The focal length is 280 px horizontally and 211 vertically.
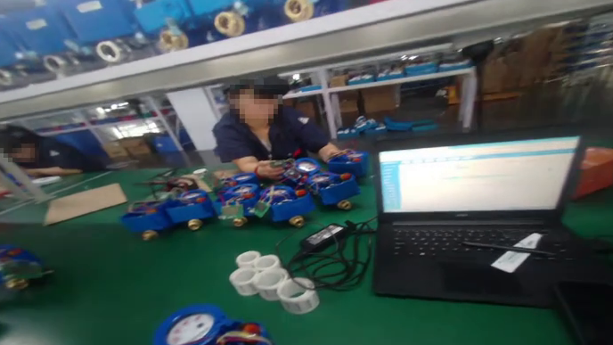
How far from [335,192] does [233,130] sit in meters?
0.624

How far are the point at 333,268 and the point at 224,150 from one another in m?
0.827

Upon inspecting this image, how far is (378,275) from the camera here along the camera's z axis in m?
0.438

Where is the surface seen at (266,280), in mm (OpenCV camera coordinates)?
(-67, 241, 432)

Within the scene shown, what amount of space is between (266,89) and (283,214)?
0.624m

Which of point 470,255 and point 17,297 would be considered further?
point 17,297

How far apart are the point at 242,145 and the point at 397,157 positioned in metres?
0.710

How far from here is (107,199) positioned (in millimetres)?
1191

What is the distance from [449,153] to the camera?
52.2 centimetres

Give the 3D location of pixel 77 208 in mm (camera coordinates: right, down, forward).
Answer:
(-926, 200, 1135)

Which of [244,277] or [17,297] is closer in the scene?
[244,277]

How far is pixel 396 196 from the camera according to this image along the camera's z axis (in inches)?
22.33

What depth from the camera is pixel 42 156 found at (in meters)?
1.806

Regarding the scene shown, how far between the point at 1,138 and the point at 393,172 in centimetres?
215.8

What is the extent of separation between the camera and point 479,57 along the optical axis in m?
0.429

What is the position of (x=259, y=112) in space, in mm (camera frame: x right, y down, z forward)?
(-172, -281, 1118)

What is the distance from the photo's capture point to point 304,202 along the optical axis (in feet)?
2.196

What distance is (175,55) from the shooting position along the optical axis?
1.462 feet

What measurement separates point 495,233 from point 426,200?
15.1 centimetres

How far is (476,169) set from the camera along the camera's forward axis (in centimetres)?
51.7
